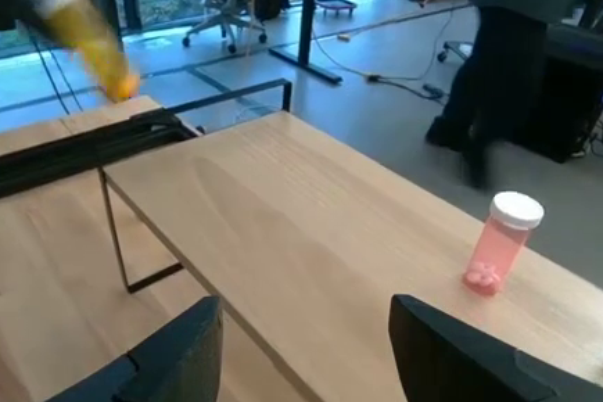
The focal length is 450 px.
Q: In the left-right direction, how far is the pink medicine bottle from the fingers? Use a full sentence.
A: Seen from the wrist camera, the pink medicine bottle is offset from the fingertips by 4.9 inches right.
